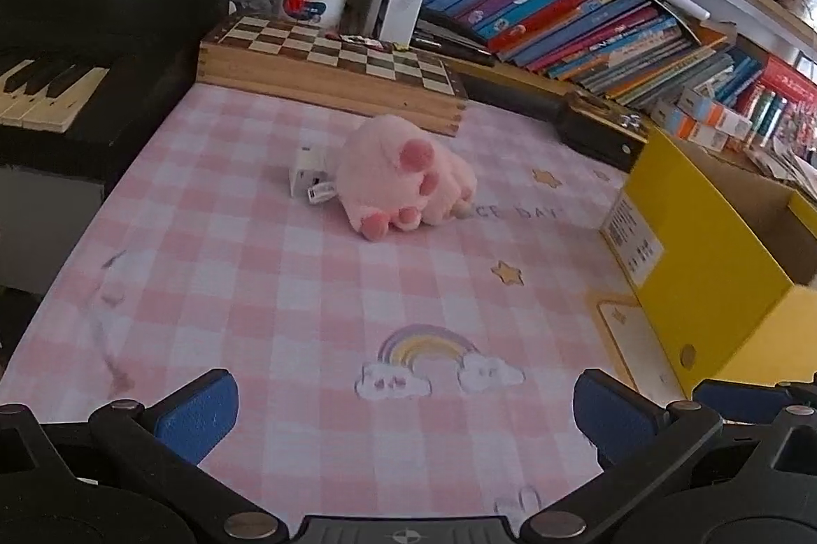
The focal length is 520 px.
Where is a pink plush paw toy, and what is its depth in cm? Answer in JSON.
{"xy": [406, 184], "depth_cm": 34.8}
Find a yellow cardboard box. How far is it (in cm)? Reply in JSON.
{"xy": [745, 268], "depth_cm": 29.6}
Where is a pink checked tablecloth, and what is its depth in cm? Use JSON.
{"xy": [283, 289], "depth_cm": 30.6}
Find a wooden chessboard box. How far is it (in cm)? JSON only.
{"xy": [332, 72], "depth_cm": 50.1}
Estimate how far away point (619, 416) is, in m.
0.11
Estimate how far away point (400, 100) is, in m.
0.52
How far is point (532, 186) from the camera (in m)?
0.52
